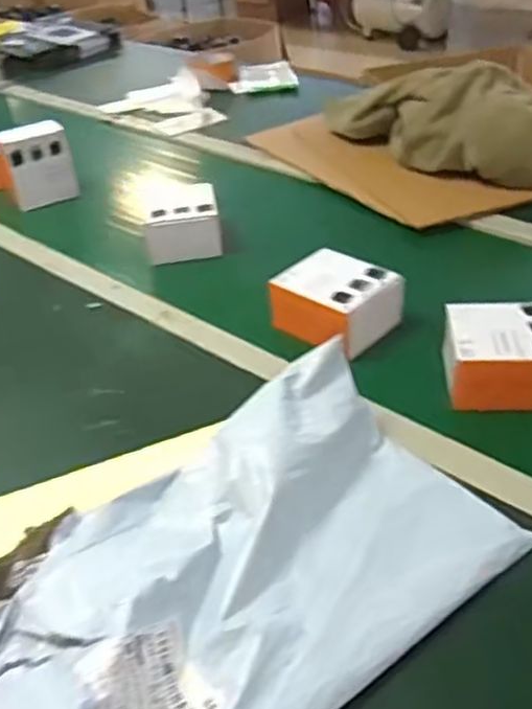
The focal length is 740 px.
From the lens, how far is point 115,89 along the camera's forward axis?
5.952 feet

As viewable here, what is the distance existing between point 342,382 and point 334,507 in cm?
11.3

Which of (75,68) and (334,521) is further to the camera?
(75,68)

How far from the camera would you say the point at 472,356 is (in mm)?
668

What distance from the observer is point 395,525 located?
577mm

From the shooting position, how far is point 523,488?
0.628 m

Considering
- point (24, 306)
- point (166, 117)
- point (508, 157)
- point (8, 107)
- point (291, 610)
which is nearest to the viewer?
point (291, 610)

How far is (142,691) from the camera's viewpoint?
0.451m

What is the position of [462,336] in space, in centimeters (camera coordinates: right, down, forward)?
(18.6, -1.7, 69.7)

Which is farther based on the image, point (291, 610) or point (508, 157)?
point (508, 157)

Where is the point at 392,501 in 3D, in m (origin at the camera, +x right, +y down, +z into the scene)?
(0.102, 0.119, 0.597)

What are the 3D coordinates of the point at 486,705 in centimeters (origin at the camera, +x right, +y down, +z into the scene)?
(16.0, 25.4, 53.7)

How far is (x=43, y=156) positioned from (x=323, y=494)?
768mm

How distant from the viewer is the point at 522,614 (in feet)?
1.729

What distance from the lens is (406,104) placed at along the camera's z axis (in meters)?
1.117

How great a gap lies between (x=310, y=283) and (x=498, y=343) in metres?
0.211

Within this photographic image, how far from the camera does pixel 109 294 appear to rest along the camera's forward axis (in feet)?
2.961

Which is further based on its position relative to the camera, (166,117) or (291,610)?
(166,117)

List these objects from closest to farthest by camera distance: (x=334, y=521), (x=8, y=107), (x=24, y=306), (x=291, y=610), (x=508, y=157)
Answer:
(x=291, y=610) < (x=334, y=521) < (x=24, y=306) < (x=508, y=157) < (x=8, y=107)

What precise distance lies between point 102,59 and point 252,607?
1.637m

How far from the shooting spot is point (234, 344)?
2.681 ft

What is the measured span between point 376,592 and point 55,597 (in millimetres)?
225

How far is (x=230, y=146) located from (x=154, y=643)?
93.9cm
